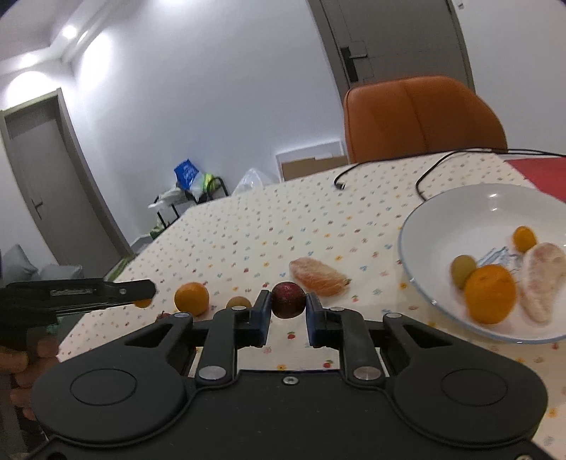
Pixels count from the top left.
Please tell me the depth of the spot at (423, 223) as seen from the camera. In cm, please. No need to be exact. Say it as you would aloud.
twenty-two centimetres
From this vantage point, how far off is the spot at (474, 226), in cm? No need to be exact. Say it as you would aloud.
twenty-two centimetres
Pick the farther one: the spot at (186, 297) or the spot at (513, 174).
the spot at (513, 174)
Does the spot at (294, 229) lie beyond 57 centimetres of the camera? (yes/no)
no
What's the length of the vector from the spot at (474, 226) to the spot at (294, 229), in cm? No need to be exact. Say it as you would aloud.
twenty-two centimetres
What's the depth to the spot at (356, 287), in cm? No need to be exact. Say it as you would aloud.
twenty-two centimetres
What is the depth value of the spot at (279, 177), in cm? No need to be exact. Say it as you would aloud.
one hundred seventy-six centimetres
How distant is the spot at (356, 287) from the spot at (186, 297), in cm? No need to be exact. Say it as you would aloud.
sixteen centimetres
